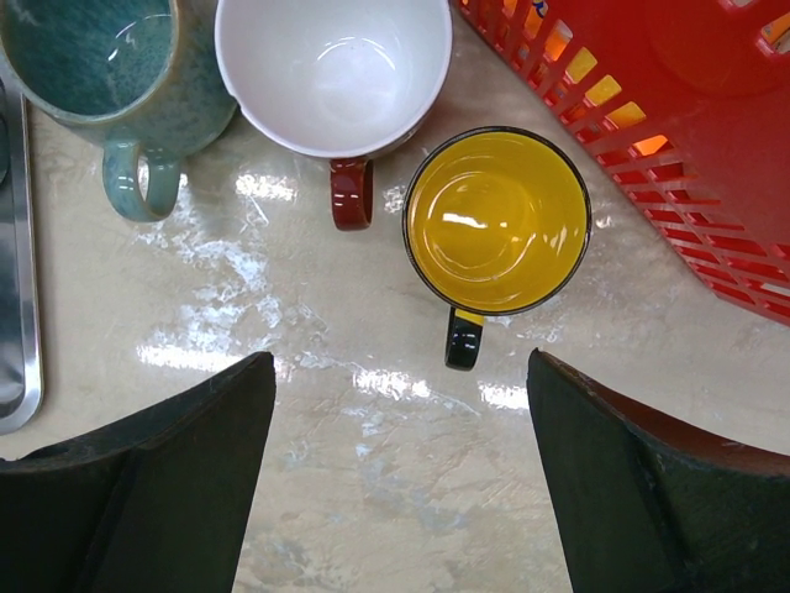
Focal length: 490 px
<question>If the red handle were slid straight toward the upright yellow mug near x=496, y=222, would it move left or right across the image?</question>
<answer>right</answer>
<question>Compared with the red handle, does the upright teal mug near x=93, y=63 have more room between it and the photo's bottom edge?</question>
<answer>yes</answer>
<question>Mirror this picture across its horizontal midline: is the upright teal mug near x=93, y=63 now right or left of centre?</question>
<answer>left</answer>
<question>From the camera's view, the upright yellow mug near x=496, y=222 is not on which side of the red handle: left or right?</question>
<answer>left</answer>
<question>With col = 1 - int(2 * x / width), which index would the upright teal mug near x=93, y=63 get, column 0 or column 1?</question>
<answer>column 1</answer>
